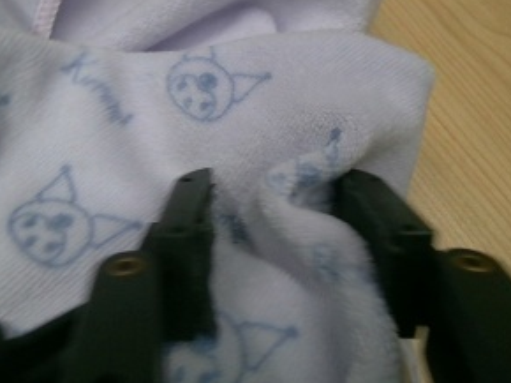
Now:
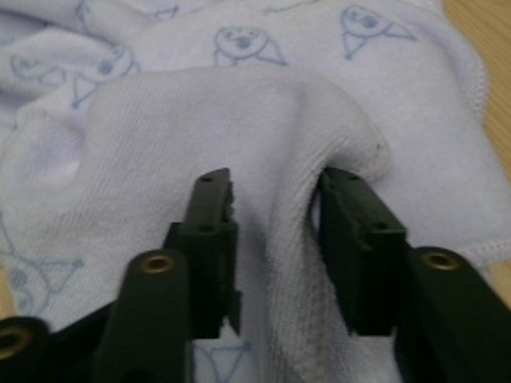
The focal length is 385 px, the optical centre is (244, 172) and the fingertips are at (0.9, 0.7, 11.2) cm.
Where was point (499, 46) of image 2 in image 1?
[496, 92]
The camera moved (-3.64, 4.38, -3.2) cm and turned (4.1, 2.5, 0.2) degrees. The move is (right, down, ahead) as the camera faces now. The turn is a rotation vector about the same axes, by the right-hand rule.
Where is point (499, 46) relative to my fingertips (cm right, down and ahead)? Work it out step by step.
In image 1: (496, 92)
Lens distortion: small
Without the rotation = (496, 92) rotated by (-4.1, -2.5, -0.2) degrees = (470, 121)
Shift in y = 121 - 46 = 75 px
Pixels from centre = 121 - 172 = -51 px
Depth = (focal length * move down - pixels from centre * move ahead) / shift = (385 * 4.38 - (-51) * (-3.2)) / 75 = (1686.3 - 163.2) / 75 = 1523.1 / 75 = 20.3 cm
Right of the camera ≈ 13.6 cm
Down from the camera ≈ -6.8 cm
From the fingertips = (right, down, depth) - fingertips = (13.6, -6.8, 20.3) - (0.9, 0.7, 11.2) = (12.7, -7.5, 9.1) cm
Between the fingers? no
